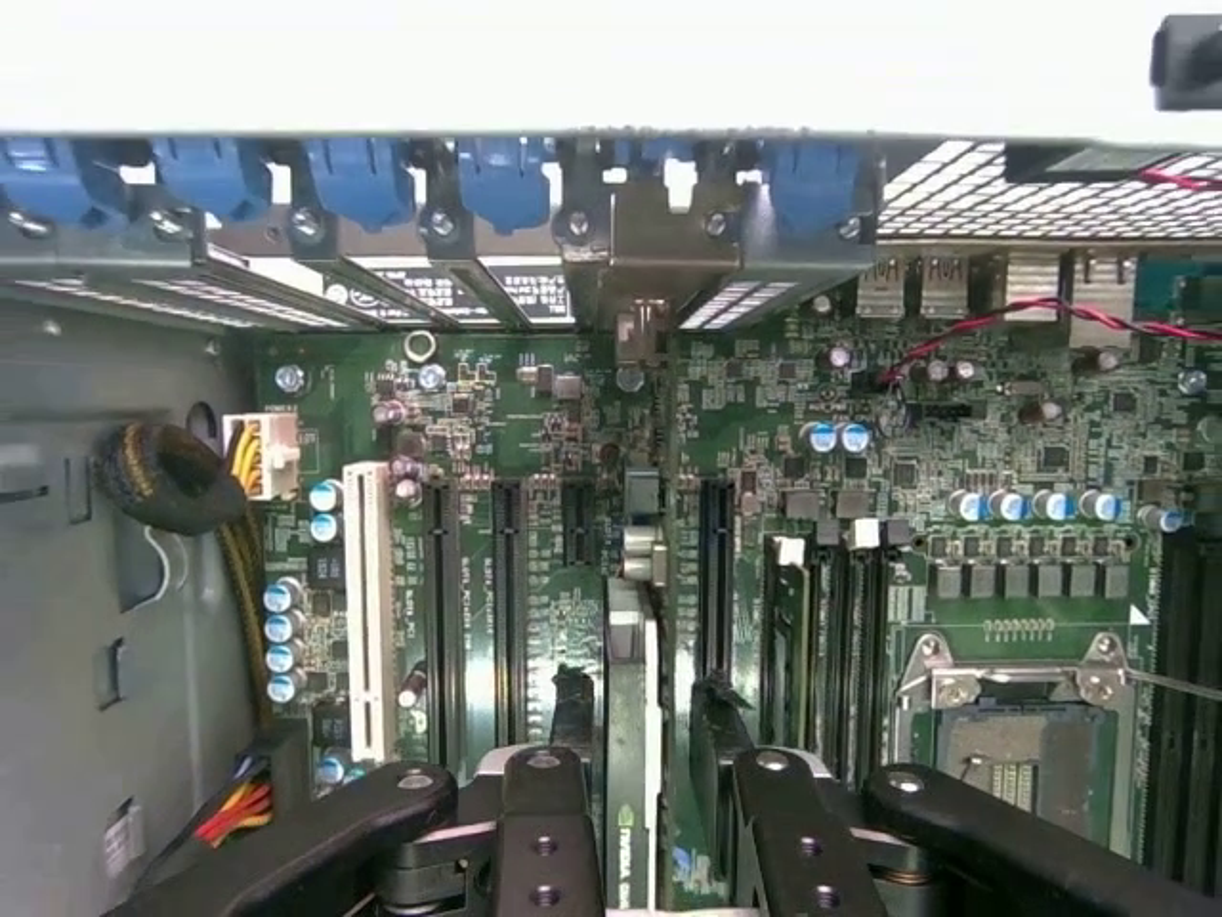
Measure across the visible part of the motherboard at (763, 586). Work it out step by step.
Physical size ≈ 27.1 cm
Endpoints: (282, 641), (1165, 541)
Size in the image = √((1165 - 282)² + (641 - 541)²) = 889 px
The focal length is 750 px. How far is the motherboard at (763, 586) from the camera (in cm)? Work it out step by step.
Distance = focal length · physical size / size in the image = 750 · 27.1 / 889 = 22.9 cm
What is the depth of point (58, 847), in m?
0.152
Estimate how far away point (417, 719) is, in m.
0.228
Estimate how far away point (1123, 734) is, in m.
0.234
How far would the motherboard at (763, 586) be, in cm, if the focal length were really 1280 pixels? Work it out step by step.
Distance = focal length · physical size / size in the image = 1280 · 27.1 / 889 = 39.0 cm
